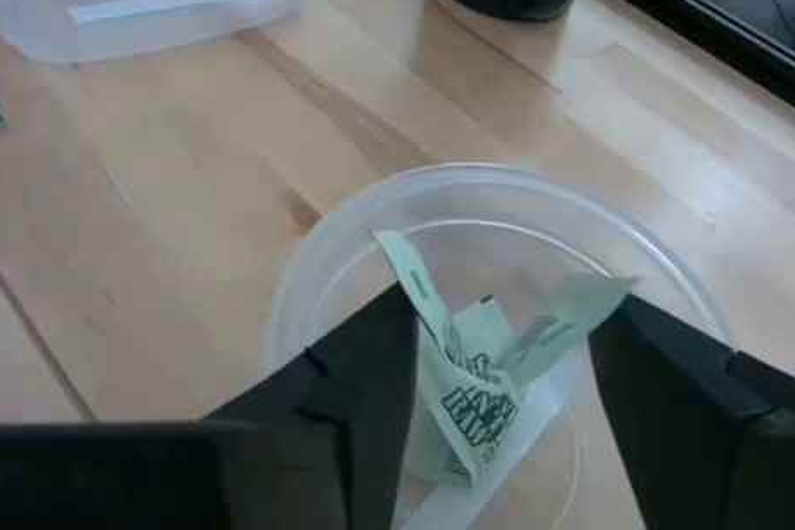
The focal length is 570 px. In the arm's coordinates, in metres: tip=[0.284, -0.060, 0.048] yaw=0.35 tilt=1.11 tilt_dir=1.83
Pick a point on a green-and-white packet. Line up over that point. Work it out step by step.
Green-and-white packet: at (468, 388)
Where the gripper would land: (501, 345)
Error right in the picture ~ -0.007 m
Error up in the picture ~ -0.009 m
Picture right, in the arm's axes = (cos(yaw), sin(yaw)) = (cos(0.35), sin(0.35)) = (0.939, 0.343)
Picture up, in the arm's axes = (-sin(yaw), cos(yaw)) = (-0.343, 0.939)
Move = error right * picture right + error up * picture up = -0.007 * (0.939, 0.343) + (-0.009) * (-0.343, 0.939) = (-0.003, -0.011) m
Target = tip + move = (0.284, -0.060) + (-0.003, -0.011) = (0.281, -0.071) m
Length of the move = sqrt((-0.003)**2 + (-0.011)**2) = 0.011 m
Lined up before moving (within 0.02 m)? 0.011 < 0.02, so yes
